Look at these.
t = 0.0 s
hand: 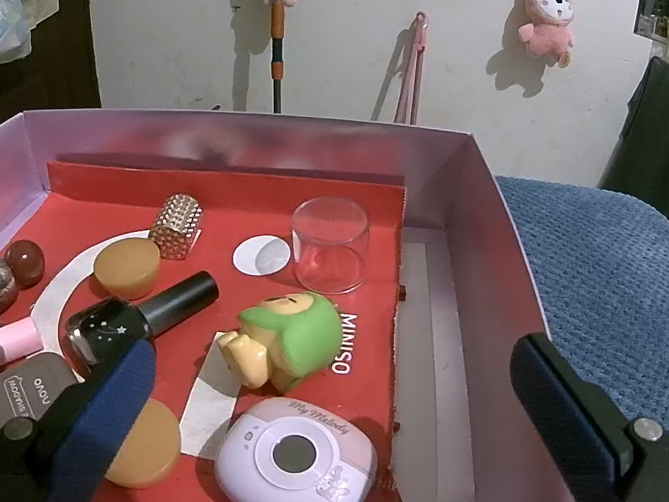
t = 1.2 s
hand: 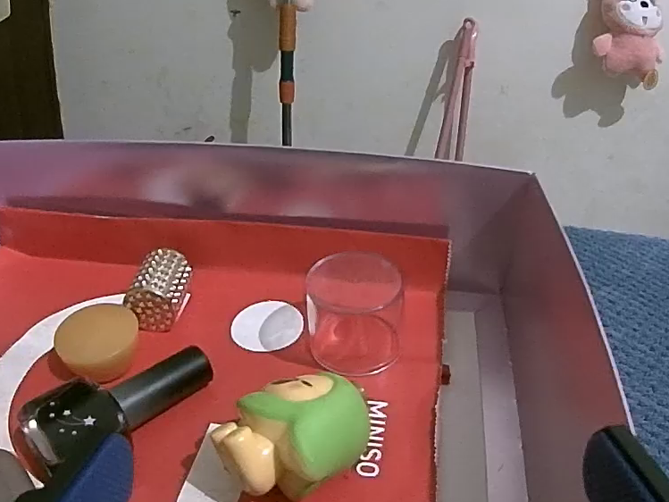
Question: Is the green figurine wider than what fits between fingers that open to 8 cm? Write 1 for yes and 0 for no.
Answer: 0

